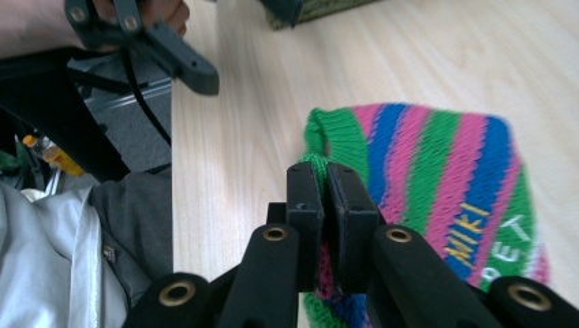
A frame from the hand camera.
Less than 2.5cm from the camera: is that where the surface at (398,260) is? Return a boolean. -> false
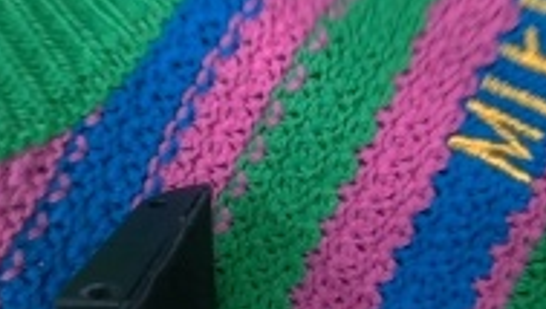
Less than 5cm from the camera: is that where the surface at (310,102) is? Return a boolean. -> false
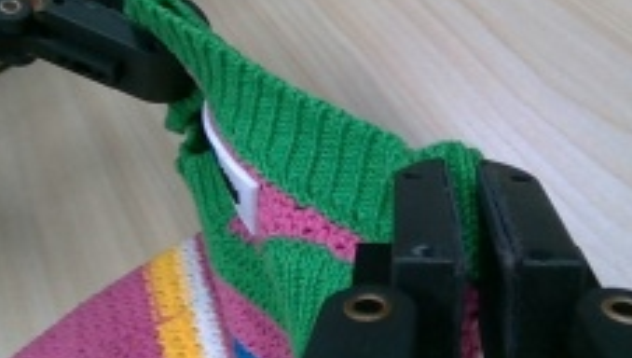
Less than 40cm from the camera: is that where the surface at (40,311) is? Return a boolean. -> true
